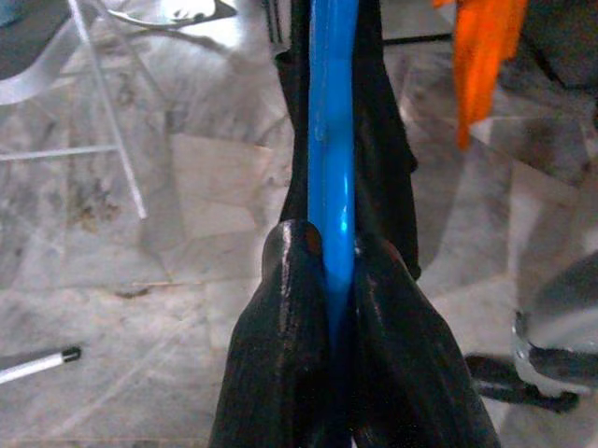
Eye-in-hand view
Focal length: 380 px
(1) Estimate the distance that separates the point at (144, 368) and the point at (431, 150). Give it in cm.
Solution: roughly 83.8 cm
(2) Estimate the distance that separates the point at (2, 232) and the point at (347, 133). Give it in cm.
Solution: roughly 118.1 cm
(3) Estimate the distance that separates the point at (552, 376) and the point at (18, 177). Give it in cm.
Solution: roughly 130.3 cm
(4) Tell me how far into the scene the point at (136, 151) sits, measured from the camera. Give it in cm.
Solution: roughly 108.0 cm
